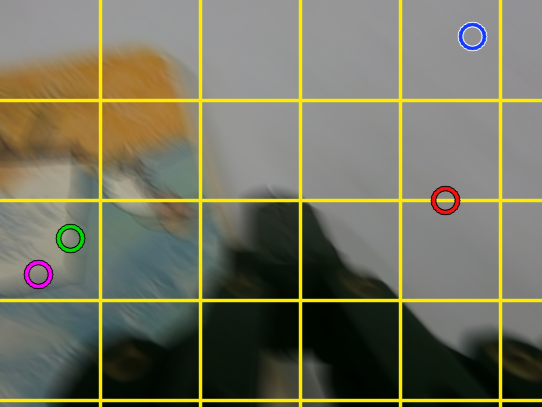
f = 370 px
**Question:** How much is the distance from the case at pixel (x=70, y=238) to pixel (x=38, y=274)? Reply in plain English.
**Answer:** The distance of the case at pixel (x=70, y=238) from pixel (x=38, y=274) is about 0.4 in.

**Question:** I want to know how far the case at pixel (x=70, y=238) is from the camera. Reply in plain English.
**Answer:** The range from the camera to the case at pixel (x=70, y=238) is 3.5 in.

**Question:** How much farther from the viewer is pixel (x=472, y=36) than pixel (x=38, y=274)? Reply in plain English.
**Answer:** The difference in camera distance, pixel (x=472, y=36) minus pixel (x=38, y=274), is 3.4 in.

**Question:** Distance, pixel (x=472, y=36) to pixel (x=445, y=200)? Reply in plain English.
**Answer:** In the real scene, pixel (x=472, y=36) and pixel (x=445, y=200) are separated by 3.5 in, point to point.

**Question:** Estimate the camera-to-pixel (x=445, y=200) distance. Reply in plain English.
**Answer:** Looking through the camera, pixel (x=445, y=200) is about 5.2 in away.

